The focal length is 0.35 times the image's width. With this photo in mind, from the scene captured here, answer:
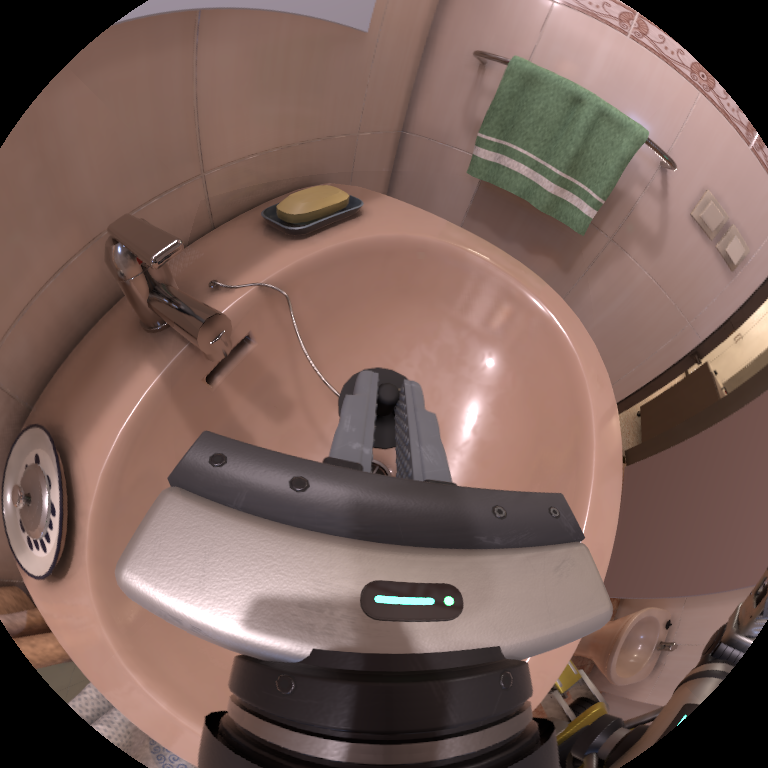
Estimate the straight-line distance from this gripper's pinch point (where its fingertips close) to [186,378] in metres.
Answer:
0.167

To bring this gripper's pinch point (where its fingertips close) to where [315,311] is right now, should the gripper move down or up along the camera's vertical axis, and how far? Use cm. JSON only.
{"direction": "up", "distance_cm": 8.3}

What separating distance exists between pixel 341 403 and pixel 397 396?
34mm

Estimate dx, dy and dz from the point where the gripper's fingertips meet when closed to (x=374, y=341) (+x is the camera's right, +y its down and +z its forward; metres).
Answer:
(-0.013, -0.056, 0.180)

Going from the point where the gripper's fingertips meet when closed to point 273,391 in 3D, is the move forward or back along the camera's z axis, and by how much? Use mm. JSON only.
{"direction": "forward", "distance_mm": 109}

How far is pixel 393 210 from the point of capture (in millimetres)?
332

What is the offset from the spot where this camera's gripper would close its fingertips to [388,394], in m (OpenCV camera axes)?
(0.001, 0.002, -0.009)

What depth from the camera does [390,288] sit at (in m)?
0.328

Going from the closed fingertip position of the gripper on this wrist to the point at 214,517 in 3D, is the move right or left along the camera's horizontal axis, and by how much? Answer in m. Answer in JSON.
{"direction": "left", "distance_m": 0.034}

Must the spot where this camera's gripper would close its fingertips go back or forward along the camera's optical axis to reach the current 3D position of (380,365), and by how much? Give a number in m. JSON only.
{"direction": "forward", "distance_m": 0.179}

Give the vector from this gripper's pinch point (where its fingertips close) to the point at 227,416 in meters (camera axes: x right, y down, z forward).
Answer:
(-0.148, 0.026, 0.072)

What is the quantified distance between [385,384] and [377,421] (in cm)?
2.3

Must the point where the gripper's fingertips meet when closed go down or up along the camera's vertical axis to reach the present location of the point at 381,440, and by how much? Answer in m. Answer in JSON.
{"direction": "down", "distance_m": 0.028}

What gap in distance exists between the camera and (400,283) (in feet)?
1.078

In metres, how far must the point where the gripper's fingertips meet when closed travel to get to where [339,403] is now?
0.028

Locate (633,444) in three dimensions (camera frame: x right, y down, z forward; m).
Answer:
(1.713, 0.415, 1.274)

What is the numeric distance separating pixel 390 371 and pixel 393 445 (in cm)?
4.8

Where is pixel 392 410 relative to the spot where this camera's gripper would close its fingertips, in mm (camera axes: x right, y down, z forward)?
(3, 11, 4)

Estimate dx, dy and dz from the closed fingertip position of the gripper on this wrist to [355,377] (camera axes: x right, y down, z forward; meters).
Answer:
(-0.019, -0.008, 0.012)

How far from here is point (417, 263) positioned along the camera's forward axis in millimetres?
322
